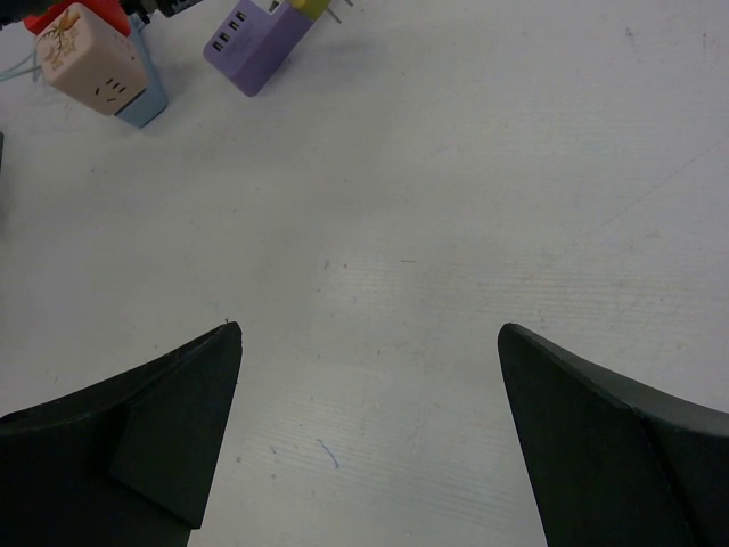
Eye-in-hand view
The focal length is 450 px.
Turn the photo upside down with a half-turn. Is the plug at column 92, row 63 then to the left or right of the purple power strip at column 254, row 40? right
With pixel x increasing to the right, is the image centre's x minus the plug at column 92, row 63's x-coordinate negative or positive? positive
